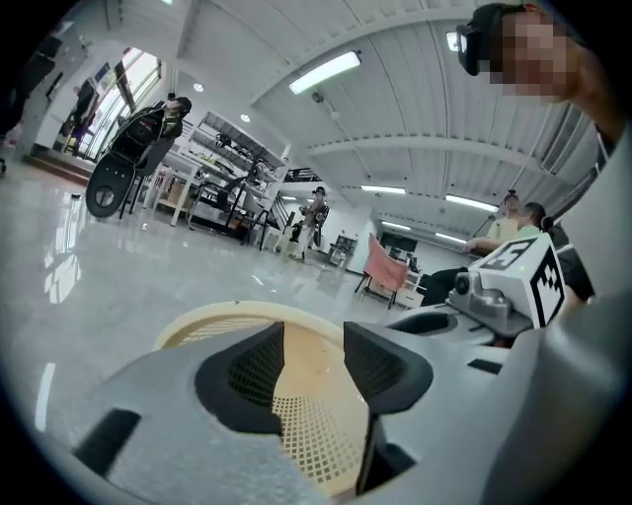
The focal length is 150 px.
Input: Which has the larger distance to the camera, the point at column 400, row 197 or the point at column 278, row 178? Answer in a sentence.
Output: From the camera's viewpoint, the farther of the point at column 400, row 197 and the point at column 278, row 178 is the point at column 400, row 197.
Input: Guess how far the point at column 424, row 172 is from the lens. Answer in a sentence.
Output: Relative to the camera, the point at column 424, row 172 sits at a depth of 9 feet.
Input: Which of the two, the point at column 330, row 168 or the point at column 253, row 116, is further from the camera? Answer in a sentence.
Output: Of the point at column 330, row 168 and the point at column 253, row 116, the one sitting further away is the point at column 330, row 168.
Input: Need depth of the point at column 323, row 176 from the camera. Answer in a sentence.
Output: The range from the camera to the point at column 323, row 176 is 15 feet.
